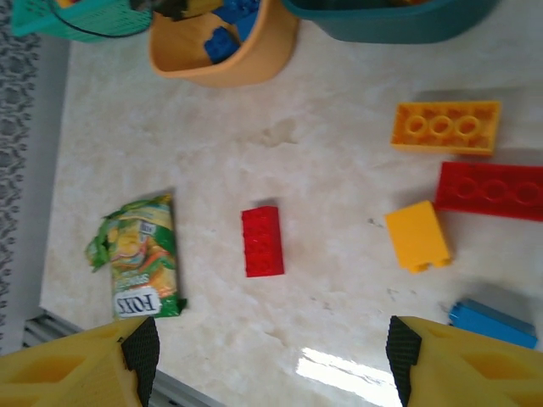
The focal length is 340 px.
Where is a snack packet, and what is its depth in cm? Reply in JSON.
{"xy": [134, 239], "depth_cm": 40.8}
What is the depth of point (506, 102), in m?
0.220
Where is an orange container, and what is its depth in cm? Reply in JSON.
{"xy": [178, 54], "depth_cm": 38.2}
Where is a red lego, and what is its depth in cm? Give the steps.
Position in the image: (496, 190)
Edge pixels: (488, 214), (491, 164)
Apparent size = √((491 - 488)² + (214 - 164)²) = 50 px
Real size ≈ 3.1 cm
Distance from the camera = focal length · real size / apparent size = 340 · 3.1 / 50 = 21.1 cm
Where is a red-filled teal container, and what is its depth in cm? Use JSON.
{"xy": [348, 20], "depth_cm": 23.1}
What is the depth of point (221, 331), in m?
0.348
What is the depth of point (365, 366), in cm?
25.8
